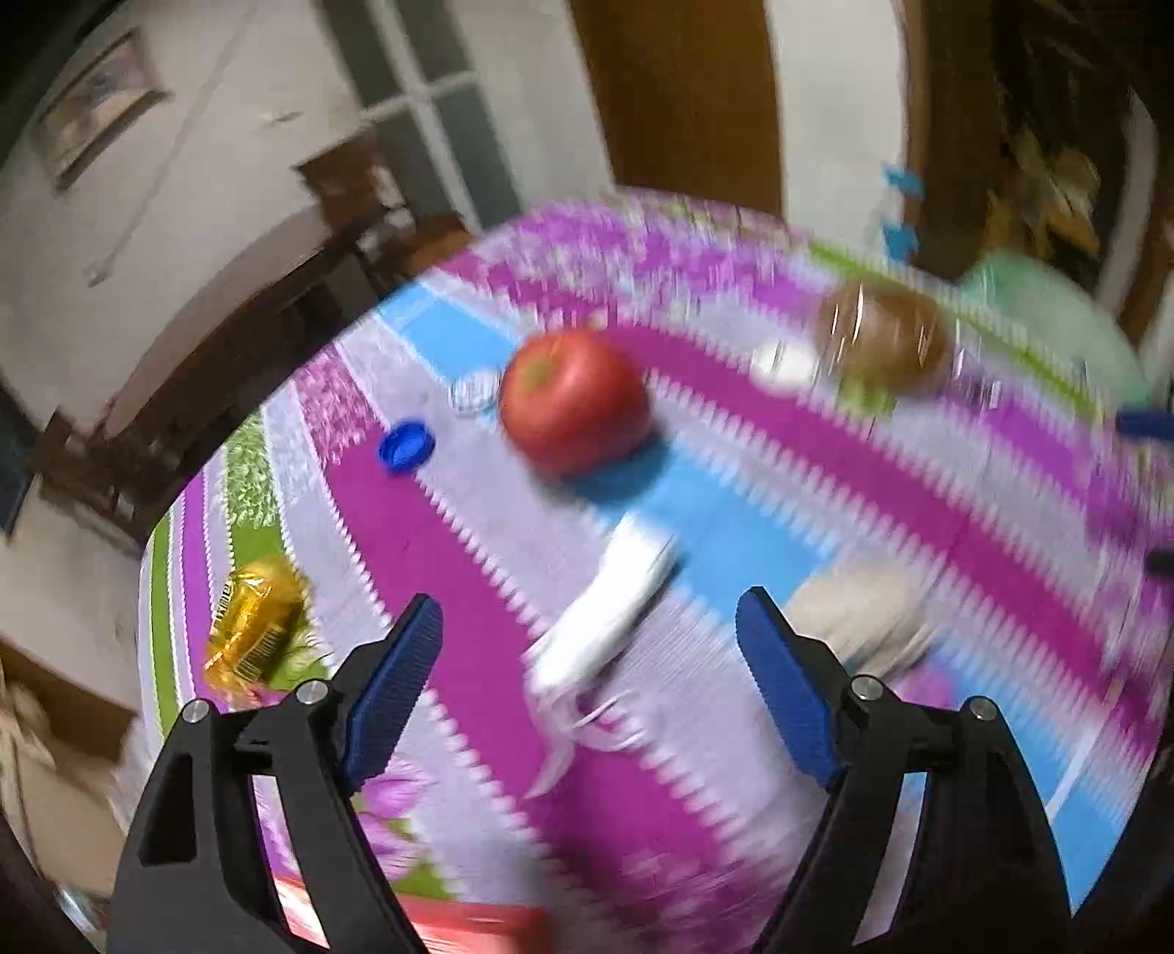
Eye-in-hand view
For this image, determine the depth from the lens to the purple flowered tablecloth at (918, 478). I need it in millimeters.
The camera is 196 mm from the purple flowered tablecloth at (918, 478).

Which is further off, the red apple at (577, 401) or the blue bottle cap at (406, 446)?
I'd go with the blue bottle cap.

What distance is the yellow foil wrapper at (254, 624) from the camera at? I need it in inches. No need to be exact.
Depth: 8 in.

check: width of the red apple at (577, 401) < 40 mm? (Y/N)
N

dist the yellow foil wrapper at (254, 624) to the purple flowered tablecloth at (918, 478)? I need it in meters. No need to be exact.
It comes to 0.39 m.

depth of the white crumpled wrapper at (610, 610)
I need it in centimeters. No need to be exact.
The white crumpled wrapper at (610, 610) sits about 18 cm away.

